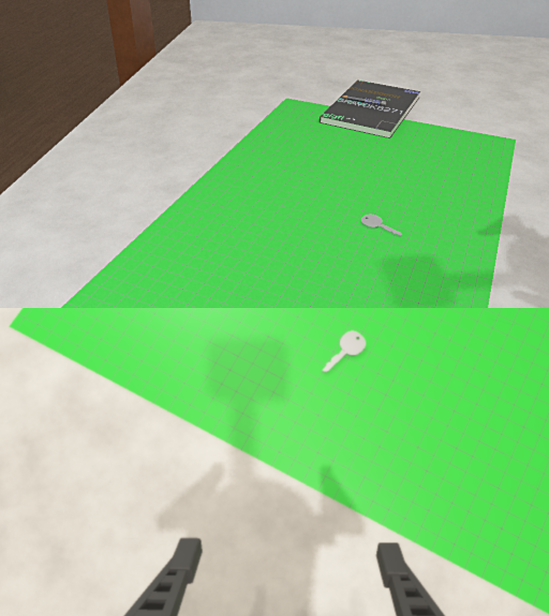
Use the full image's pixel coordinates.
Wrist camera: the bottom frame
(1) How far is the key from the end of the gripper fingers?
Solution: It's 28.8 centimeters.
